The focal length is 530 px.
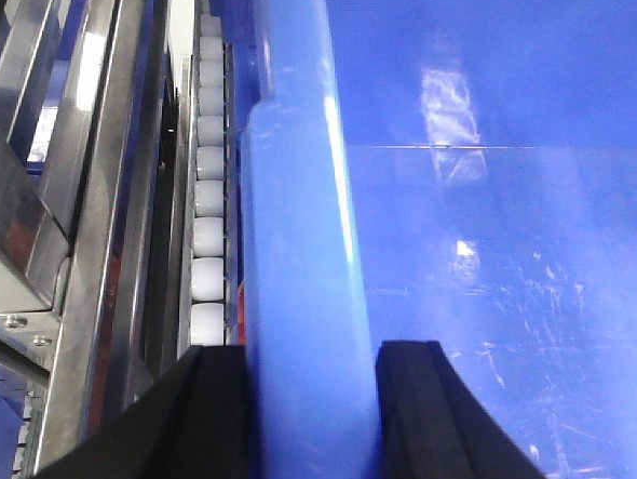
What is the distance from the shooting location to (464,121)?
320mm

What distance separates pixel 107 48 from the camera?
0.46 metres

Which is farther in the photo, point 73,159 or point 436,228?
point 73,159

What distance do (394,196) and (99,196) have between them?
0.21m

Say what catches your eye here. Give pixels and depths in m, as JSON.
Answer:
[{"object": "blue bin", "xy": [296, 200], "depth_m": 0.103}]

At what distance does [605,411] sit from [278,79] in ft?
0.85

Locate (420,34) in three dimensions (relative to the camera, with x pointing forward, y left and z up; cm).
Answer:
(24.5, -4.7, 9.4)

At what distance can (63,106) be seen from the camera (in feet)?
1.39

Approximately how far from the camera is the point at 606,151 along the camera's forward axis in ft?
1.12

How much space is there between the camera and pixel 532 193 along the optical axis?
32.8 centimetres

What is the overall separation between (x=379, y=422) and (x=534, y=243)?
256 millimetres

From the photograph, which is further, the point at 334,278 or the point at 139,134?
the point at 139,134

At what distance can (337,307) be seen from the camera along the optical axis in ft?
0.31

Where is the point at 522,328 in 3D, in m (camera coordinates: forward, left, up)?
(0.294, -0.109, -0.047)

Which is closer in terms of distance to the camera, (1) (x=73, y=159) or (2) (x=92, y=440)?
(2) (x=92, y=440)

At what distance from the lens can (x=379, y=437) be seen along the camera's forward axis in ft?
0.29

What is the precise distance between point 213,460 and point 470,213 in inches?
10.56

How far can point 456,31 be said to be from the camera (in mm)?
246
